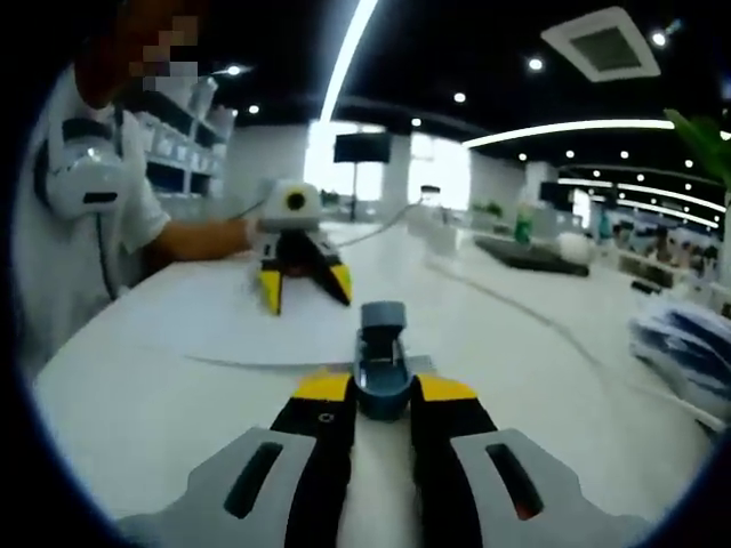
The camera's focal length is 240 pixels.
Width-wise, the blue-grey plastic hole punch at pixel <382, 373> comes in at 0.03 meters.
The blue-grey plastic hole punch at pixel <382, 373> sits 0.12 meters from the camera.
